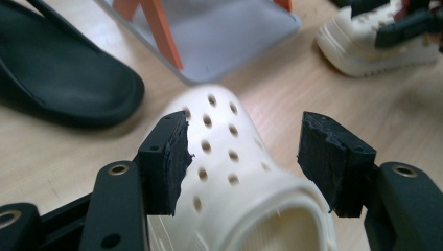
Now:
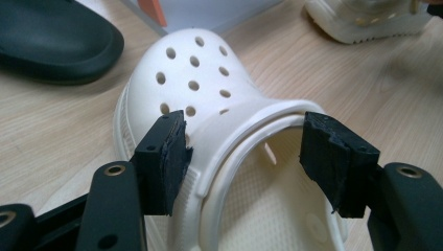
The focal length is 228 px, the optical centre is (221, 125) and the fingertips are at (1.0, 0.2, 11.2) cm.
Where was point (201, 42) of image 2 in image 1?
[213, 100]
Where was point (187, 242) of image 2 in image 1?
out of view
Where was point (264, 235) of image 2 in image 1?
out of view
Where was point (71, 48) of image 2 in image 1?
[99, 98]
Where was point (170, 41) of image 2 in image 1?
[185, 98]
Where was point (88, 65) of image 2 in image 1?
[113, 114]
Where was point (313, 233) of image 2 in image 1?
out of view
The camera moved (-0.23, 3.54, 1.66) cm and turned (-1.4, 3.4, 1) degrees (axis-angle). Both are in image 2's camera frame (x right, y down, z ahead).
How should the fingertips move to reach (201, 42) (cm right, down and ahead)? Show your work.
Match in image 1: (213, 100)
Lens distortion: small
With the camera's turn undone = (213, 100) rotated by (1.4, -3.4, -1) degrees = (199, 94)
Disparity in y = 94 - 42 = 52 px
Pixels from centre = 94 - 125 = -31 px
Depth = (focal length * move down - pixels from centre * move ahead) / disparity = (228 * 3.54 - (-31) * 1.66) / 52 = (807.12 - (-51.46)) / 52 = 858.58 / 52 = 16.5 cm
Right of the camera = (x - centre x) * depth / focal length = (201 - 221) * 16.5 / 228 = -1.4 cm
Down from the camera = (y - centre y) * depth / focal length = (42 - 125) * 16.5 / 228 = -6.0 cm
Offset = (right, down, depth) - fingertips = (-1.4, -6.0, 16.5) - (1.0, 0.2, 11.2) = (-2.4, -6.2, 5.3) cm
Between the fingers? no
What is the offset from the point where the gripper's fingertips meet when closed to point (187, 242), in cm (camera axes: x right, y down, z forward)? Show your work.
Match in image 1: out of view, so can't triangulate
Estimated depth ≈ 8.5 cm
Right of the camera = (x - centre x) * depth / focal length = (187 - 221) * 8.5 / 228 = -1.3 cm
Down from the camera = (y - centre y) * depth / focal length = (242 - 125) * 8.5 / 228 = 4.4 cm
Offset = (right, down, depth) - fingertips = (-1.3, 4.4, 8.5) - (1.0, 0.2, 11.2) = (-2.3, 4.2, -2.7) cm
Between the fingers? no
